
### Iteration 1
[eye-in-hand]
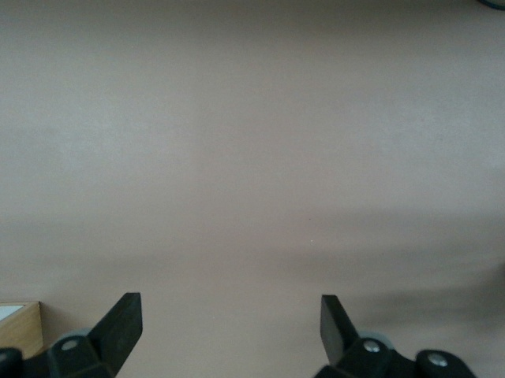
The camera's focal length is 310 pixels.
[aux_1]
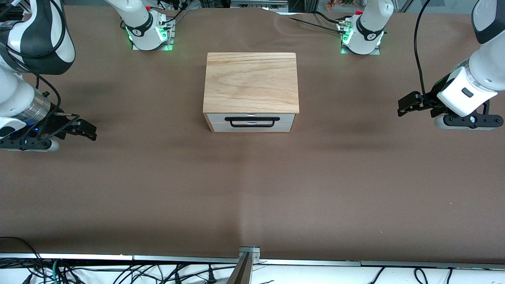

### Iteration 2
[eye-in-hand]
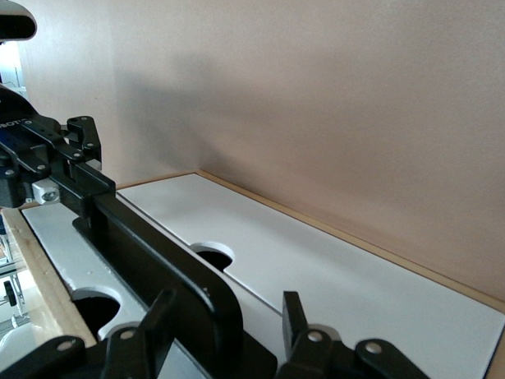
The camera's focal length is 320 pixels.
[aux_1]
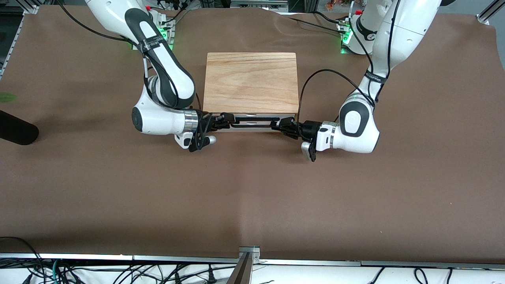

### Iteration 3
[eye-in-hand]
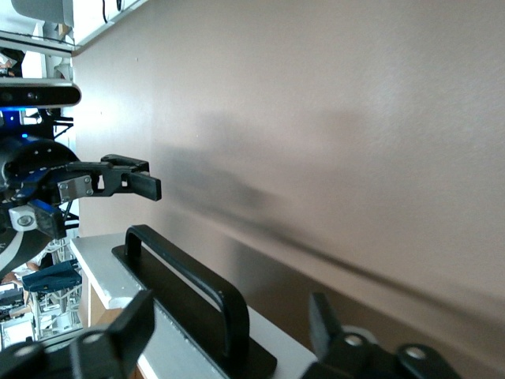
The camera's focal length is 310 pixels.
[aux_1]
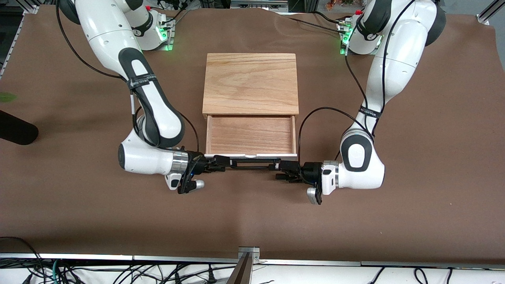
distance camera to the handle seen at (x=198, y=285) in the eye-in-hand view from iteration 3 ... 18 centimeters.
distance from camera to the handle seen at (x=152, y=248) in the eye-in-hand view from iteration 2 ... 17 centimeters.
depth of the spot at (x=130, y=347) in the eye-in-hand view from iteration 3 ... 12 centimeters.
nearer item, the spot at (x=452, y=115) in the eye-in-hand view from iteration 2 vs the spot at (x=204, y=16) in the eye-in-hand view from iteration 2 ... The spot at (x=452, y=115) in the eye-in-hand view from iteration 2.
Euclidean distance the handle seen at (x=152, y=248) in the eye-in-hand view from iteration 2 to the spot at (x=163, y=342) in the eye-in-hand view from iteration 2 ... 5 centimeters.
